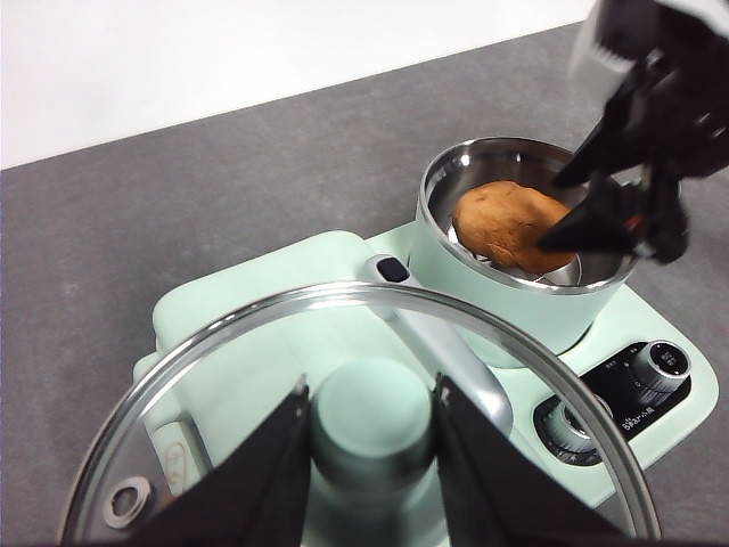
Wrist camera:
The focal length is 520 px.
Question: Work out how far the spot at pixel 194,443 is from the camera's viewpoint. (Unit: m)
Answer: 0.309 m

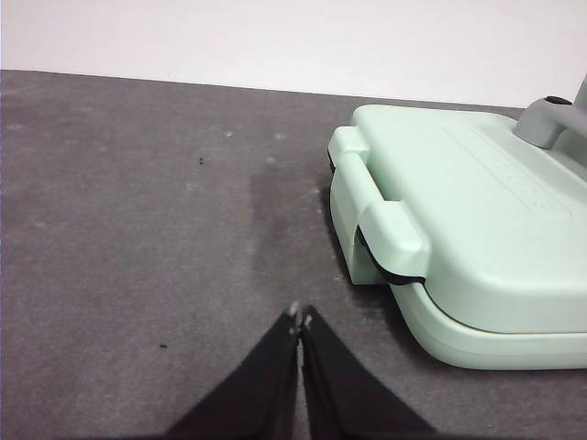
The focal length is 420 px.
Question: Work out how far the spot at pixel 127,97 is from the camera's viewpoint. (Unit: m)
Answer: 0.586 m

